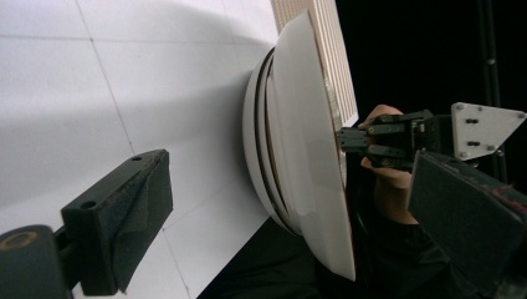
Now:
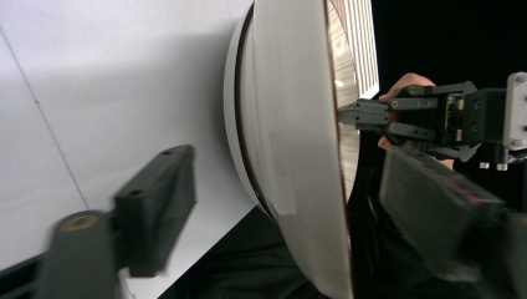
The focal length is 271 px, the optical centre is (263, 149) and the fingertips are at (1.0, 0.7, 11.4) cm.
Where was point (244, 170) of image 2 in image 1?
[262, 184]
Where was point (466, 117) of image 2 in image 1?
[427, 138]
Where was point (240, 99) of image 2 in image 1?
[260, 126]
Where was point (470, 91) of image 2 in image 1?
[428, 117]
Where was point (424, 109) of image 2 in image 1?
[394, 132]
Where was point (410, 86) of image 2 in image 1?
[382, 115]
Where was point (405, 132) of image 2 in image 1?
[382, 152]
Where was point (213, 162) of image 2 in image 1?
[233, 184]
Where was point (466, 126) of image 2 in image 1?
[428, 144]
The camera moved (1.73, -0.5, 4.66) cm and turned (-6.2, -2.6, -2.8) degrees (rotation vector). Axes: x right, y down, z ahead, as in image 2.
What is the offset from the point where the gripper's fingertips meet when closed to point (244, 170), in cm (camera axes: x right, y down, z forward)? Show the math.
Same point in image 1: (262, 184)
Lens distortion: small
Corrected for the turn = (262, 184) rotated by (6.2, 2.6, 2.8) degrees = (273, 155)
Disparity in x = 273 − 244 = 29 px
Pixels from centre = 273 − 263 = 10 px
Depth = (focal length × move right − pixels from centre × move ahead) ÷ disparity = (271 × 1.73 − 10 × 4.66) ÷ 29 = (468.83 − 46.6) ÷ 29 = 422.23 ÷ 29 = 14.6 cm
Right of the camera = (x − centre x) × depth ÷ focal length = (244 − 263) × 14.6 ÷ 271 = -1.0 cm
Down from the camera = (y − centre y) × depth ÷ focal length = (170 − 149) × 14.6 ÷ 271 = 1.1 cm
Offset = (right, down, depth) − fingertips = (-1.0, 1.1, 14.6) − (1.0, 0.7, 11.4) = (-2.0, 0.4, 3.2) cm
Is that point where the fingertips would close? no
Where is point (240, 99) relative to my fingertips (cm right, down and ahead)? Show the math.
Same point in image 1: (260, 126)
Lens distortion: small
Corrected for the turn = (260, 126) rotated by (6.2, 2.6, 2.8) degrees = (274, 96)
Disparity in x = 274 − 240 = 34 px
Pixels from centre = 274 − 263 = 11 px
Depth = (focal length × move right − pixels from centre × move ahead) ÷ disparity = (271 × 1.73 − 11 × 4.66) ÷ 34 = (468.83 − 51.26) ÷ 34 = 417.57 ÷ 34 = 12.3 cm
Right of the camera = (x − centre x) × depth ÷ focal length = (240 − 263) × 12.3 ÷ 271 = -1.0 cm
Down from the camera = (y − centre y) × depth ÷ focal length = (99 − 149) × 12.3 ÷ 271 = -2.3 cm
Offset = (right, down, depth) − fingertips = (-1.0, -2.3, 12.3) − (1.0, 0.7, 11.4) = (-2.0, -3.0, 0.9) cm
Is that point where the fingertips would close? no
